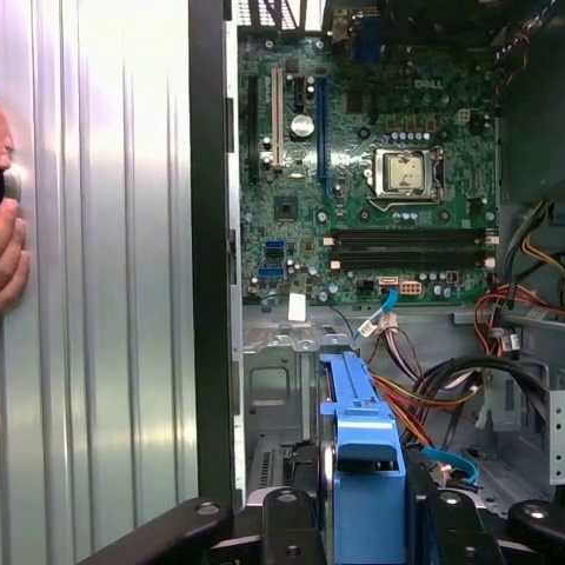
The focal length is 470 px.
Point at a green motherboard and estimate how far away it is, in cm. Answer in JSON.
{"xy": [366, 158], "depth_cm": 42.5}
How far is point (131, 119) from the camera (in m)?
0.425
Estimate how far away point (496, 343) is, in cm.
42.1
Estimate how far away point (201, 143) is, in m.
0.262
